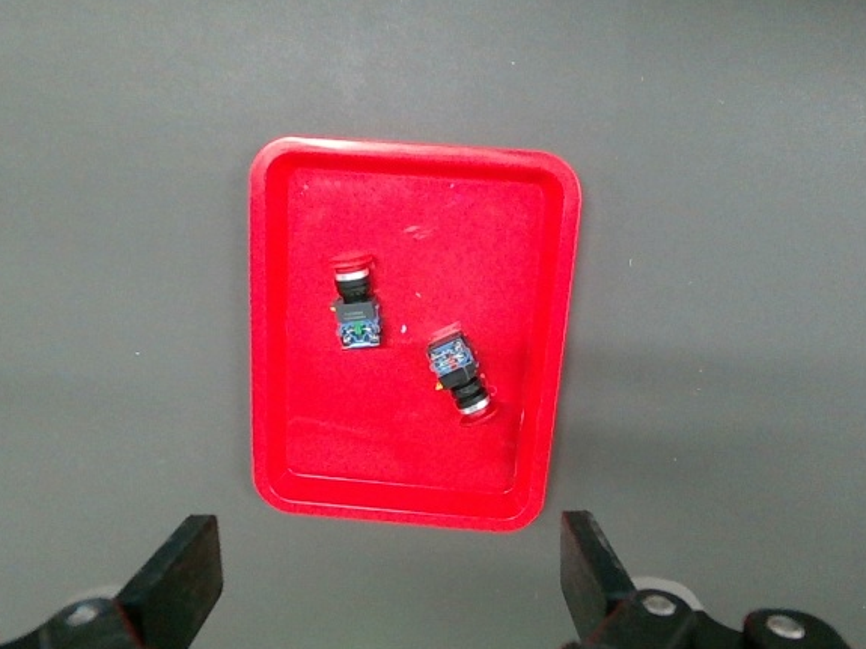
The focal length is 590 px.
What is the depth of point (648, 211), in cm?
48.3
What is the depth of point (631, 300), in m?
0.501
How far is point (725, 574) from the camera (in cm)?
55.4
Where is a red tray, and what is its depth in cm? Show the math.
Position in the image: (470, 229)
Edges: (392, 520), (418, 144)
Span in pixels = √((418 - 392)² + (520 - 144)²) = 377 px
Actual span ≈ 33.0 cm
Distance from the camera = focal length × actual span / span in pixels = 590 × 33.0 / 377 = 51.6 cm
